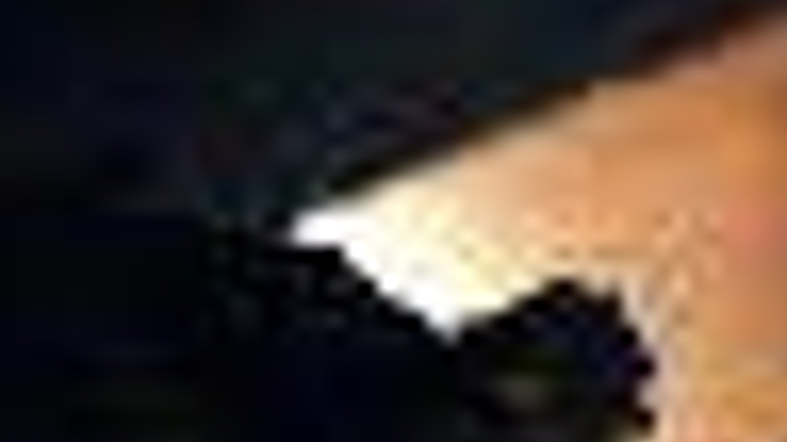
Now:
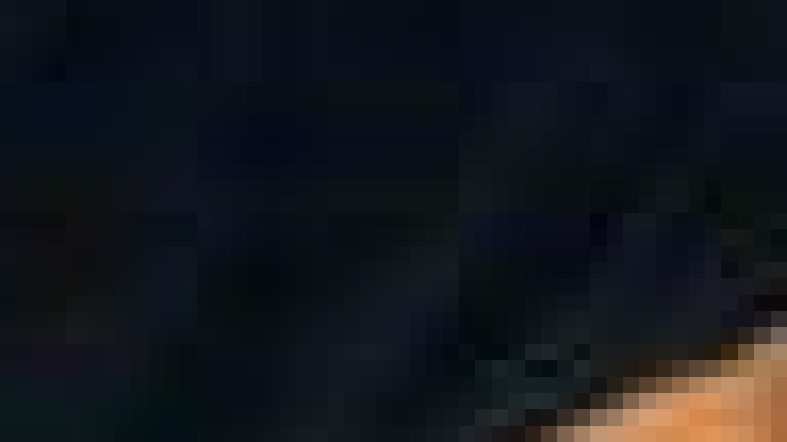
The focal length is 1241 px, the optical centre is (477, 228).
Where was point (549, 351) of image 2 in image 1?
out of view
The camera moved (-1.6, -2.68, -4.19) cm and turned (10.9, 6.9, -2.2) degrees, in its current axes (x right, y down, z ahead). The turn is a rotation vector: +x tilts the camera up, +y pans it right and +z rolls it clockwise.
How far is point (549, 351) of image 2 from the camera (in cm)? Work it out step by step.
In image 1: out of view, so can't triangulate
Depth ≈ 20.8 cm
